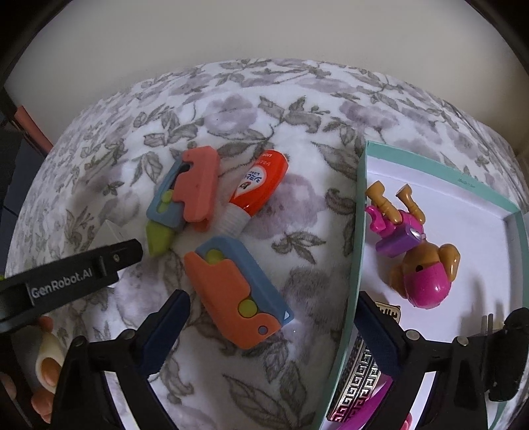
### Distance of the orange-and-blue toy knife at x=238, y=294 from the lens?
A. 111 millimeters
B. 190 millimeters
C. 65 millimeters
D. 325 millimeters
A

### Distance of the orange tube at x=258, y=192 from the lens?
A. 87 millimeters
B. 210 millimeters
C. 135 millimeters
C

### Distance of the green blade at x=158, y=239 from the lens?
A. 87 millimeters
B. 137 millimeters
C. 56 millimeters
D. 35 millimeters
B

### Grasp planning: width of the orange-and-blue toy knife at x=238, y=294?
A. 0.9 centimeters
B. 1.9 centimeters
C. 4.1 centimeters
C

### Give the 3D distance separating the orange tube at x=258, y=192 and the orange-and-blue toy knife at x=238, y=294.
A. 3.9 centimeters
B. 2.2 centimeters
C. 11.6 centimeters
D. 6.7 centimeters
D

